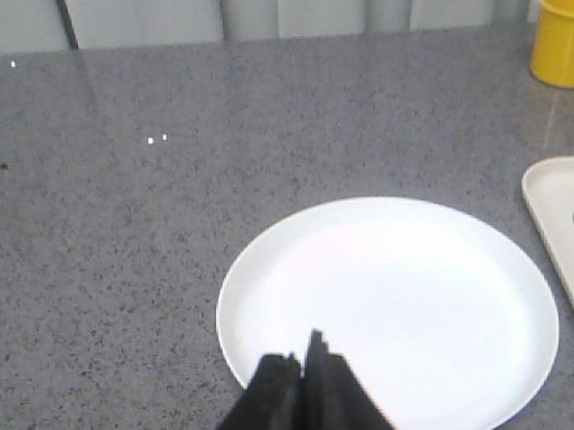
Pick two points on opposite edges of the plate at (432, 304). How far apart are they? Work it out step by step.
Physical span: about 18.5 cm
Opposite edges: (238, 256), (548, 372)
Span in pixels = sqrt((548 - 238)^2 + (372 - 256)^2) = 331 px
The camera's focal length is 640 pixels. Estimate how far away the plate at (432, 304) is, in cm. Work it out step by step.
Distance from the camera = focal length * physical span / span in pixels = 640 * 18.5 / 331 = 35.8 cm
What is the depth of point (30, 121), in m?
0.565
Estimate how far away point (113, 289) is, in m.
0.404
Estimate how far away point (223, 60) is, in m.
0.634
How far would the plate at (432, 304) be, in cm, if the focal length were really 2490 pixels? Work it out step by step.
Distance from the camera = focal length * physical span / span in pixels = 2490 * 18.5 / 331 = 139.2 cm
